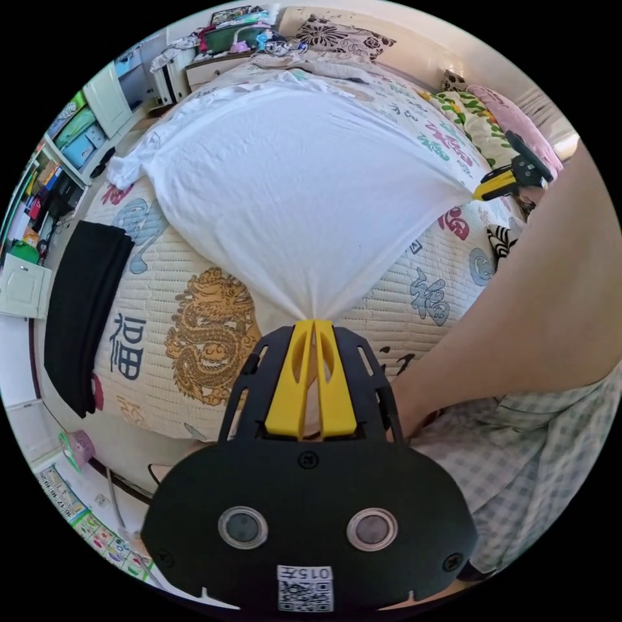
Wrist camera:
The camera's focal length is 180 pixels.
> Please estimate how far the spot at pixel <339, 398> lies from the spot at pixel <351, 276>. Answer in centimeters.
15.4 centimeters
> The spot at pixel <208, 426> is how far from the camera, in centimeters?
15.1 centimeters
> Which is the more distant of the spot at pixel <352, 345> and the spot at pixel <341, 271>?
The spot at pixel <341, 271>
> Estimate the distance from the camera to the spot at pixel <339, 398>. Answer in centimeters.
7.1 centimeters
> Is the spot at pixel <372, 289> nearer than 49 centimeters to the camera or not? Reply YES or NO.
YES
> Camera-to-spot at pixel <214, 345> range, in centimeters?
17.2 centimeters
> So how far away from us is the spot at pixel <351, 276> in this picture, in centimeters?
19.8 centimeters
